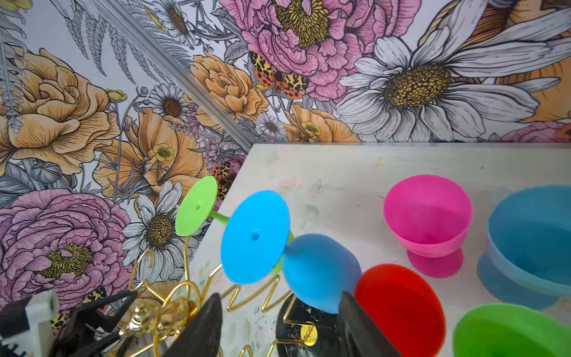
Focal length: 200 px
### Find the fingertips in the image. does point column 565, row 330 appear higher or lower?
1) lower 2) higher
1

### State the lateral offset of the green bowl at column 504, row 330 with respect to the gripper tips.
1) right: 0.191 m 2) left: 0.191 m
1

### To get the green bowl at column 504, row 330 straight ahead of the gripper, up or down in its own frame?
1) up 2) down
2

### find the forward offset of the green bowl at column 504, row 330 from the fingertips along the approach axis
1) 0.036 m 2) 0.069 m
1

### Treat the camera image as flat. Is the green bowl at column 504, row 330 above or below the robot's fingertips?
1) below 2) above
1

